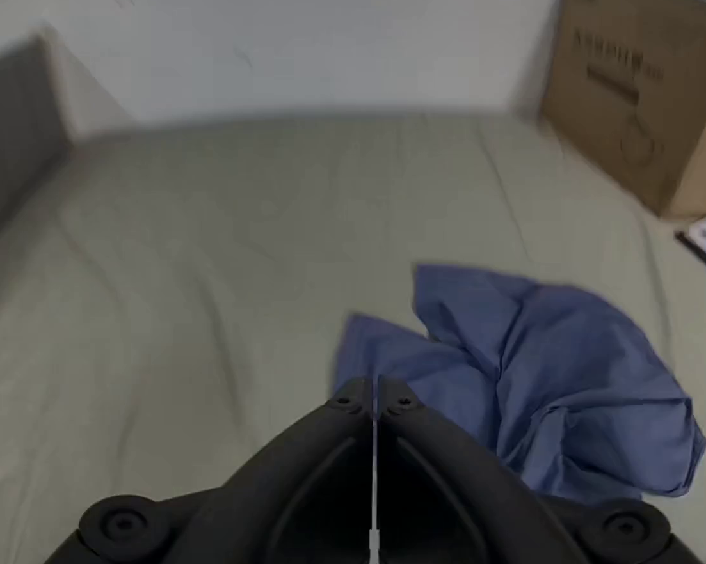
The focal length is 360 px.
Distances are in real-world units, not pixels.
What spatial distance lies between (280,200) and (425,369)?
364 millimetres

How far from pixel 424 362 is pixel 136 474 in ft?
1.051

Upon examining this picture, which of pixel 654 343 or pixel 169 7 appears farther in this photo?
pixel 169 7

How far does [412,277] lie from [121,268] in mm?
416

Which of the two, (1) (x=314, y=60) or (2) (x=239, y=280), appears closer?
(2) (x=239, y=280)

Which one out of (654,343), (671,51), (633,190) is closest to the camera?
(654,343)

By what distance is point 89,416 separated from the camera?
12.64 inches

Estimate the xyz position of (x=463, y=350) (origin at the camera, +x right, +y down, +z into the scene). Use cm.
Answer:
(12.2, 8.0, 39.4)

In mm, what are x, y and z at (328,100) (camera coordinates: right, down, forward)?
(-76, -505, 929)

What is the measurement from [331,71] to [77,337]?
86.0 centimetres

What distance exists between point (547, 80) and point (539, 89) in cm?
4.7

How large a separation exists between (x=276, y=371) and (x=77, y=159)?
0.778 m

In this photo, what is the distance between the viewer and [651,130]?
558 mm

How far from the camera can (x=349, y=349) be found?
39.9cm

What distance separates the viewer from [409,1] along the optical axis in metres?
0.736

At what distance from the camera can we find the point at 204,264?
0.480 meters

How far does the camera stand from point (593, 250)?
0.514 metres

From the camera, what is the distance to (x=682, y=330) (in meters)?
0.397

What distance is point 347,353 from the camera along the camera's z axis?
15.53 inches

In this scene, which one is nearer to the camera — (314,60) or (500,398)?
(500,398)

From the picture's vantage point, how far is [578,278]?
1.548ft

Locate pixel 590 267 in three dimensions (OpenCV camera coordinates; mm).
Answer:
(367, -10, 486)

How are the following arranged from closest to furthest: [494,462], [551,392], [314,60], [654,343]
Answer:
[494,462], [551,392], [654,343], [314,60]
